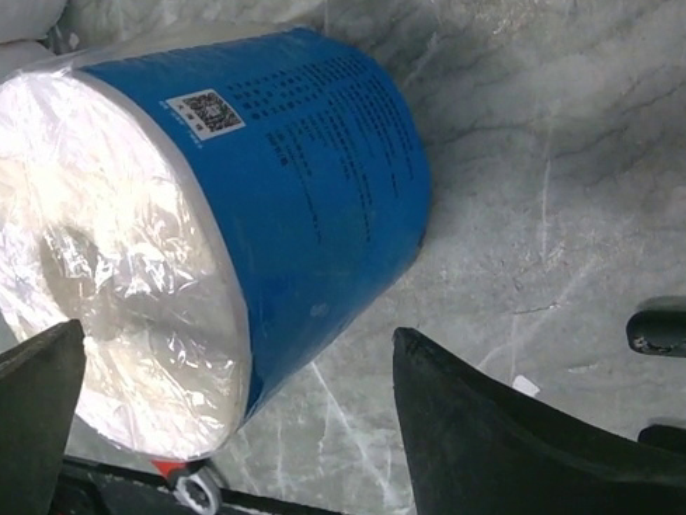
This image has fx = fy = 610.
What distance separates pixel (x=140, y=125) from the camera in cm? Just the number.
12.4

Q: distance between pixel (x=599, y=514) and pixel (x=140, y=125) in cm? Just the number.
10.5

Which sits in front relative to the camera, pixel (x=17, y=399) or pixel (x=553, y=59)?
pixel (x=17, y=399)

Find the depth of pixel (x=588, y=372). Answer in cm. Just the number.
20.7

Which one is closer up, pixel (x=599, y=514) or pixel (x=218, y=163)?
pixel (x=599, y=514)

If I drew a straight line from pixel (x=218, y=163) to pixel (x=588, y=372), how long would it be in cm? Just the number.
14.2

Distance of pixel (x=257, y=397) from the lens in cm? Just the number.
14.7

